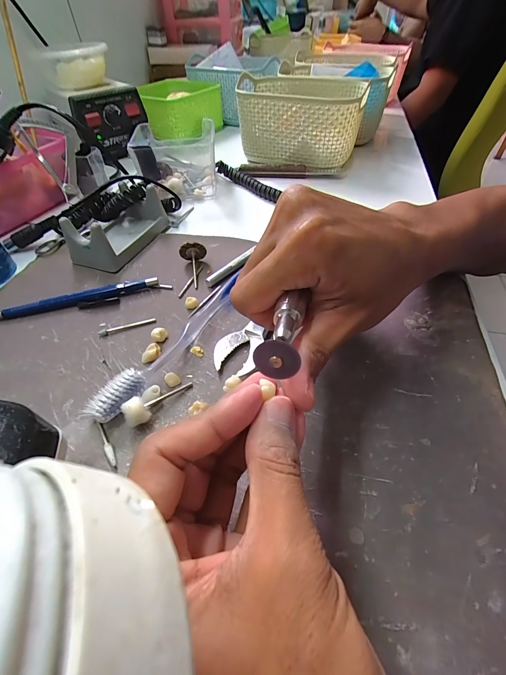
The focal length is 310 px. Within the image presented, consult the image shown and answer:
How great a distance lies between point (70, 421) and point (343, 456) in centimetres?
16.2

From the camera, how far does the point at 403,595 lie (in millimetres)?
128

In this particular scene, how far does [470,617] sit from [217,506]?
110 mm

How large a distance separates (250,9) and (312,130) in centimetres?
121.6

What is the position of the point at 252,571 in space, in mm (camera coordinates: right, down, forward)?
(0, 64, 84)

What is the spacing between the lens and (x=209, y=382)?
7.94 inches

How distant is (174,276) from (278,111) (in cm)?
26.9

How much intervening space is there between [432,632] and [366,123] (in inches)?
21.93

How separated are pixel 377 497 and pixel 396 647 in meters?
0.053

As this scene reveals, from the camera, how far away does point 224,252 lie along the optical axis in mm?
299

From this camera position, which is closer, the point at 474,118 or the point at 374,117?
the point at 374,117

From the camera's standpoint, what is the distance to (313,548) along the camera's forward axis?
0.286 feet

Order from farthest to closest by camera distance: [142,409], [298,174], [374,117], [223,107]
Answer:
[223,107]
[374,117]
[298,174]
[142,409]

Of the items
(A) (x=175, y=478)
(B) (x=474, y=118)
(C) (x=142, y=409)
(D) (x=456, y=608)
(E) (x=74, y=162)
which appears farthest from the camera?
(B) (x=474, y=118)

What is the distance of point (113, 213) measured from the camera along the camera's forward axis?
1.053ft

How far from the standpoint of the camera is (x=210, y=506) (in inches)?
5.00

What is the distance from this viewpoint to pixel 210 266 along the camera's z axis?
0.950 ft

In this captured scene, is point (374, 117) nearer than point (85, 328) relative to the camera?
No

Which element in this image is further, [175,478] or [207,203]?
[207,203]

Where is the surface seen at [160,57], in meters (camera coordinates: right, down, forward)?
(-0.223, -0.675, 0.745)

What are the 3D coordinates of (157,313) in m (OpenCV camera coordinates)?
(-0.076, -0.019, 0.246)

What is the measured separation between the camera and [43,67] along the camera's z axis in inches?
16.78

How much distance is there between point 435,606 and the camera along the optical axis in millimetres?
126
